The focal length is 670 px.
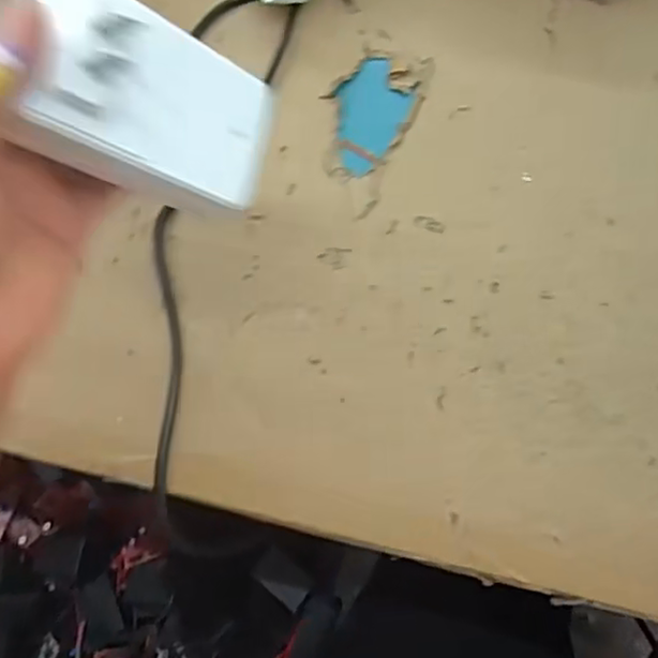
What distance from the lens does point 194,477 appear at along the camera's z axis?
1.074ft

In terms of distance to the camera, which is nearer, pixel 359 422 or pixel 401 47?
pixel 359 422

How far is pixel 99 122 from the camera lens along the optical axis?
21.3cm

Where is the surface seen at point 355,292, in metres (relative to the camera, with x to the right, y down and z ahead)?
(0.014, -0.019, 0.340)

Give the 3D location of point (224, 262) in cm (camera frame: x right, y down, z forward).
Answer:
(-5.1, -3.5, 35.1)

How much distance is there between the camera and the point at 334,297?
1.118 feet

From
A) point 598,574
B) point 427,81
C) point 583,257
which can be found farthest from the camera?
point 427,81

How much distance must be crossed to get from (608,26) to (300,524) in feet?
1.035

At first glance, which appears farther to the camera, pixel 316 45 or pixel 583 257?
pixel 316 45

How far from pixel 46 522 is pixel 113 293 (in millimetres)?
325

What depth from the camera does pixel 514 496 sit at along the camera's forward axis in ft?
1.003

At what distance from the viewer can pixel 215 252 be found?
13.88 inches

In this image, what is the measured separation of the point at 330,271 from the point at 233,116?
113 mm

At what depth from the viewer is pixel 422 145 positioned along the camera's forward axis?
35.3cm

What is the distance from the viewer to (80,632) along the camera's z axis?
547 millimetres

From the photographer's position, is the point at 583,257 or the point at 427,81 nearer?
the point at 583,257

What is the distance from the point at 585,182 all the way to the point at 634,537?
0.176 m

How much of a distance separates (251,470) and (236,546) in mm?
252

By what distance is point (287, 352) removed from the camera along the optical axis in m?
0.337

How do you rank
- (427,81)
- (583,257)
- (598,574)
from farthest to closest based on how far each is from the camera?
(427,81) → (583,257) → (598,574)

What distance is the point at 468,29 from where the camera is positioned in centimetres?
37.0

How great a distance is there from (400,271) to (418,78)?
113 mm

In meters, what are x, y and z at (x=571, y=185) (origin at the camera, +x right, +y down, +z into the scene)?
(0.129, -0.076, 0.338)
